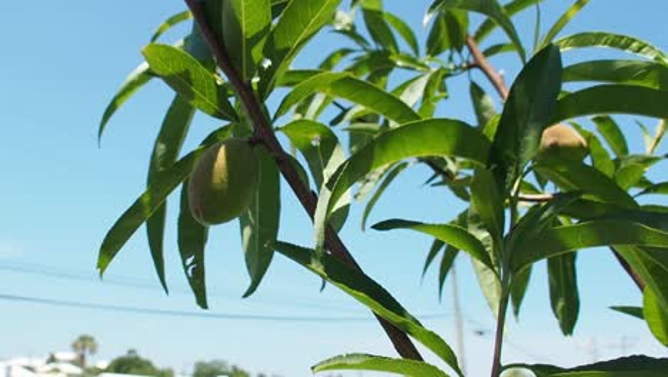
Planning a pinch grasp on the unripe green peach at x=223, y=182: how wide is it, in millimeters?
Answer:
31
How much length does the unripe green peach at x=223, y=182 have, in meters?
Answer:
0.046
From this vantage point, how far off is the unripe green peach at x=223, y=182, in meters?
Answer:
0.607
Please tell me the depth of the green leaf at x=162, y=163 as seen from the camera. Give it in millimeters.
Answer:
690
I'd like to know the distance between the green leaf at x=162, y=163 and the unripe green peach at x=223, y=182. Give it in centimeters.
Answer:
9.3
